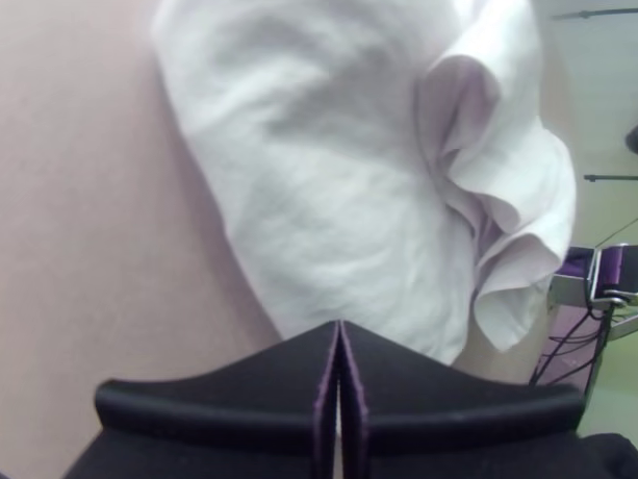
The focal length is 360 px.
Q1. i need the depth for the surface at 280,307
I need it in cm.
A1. Estimated at 11.2 centimetres.

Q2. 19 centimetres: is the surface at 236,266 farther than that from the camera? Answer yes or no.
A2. No.

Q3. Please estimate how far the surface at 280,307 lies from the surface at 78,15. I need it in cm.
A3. Roughly 11.7 centimetres in a straight line.

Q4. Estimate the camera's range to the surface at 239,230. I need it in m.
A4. Somewhere near 0.098 metres.

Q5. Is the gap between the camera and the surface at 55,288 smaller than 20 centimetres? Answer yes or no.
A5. Yes.

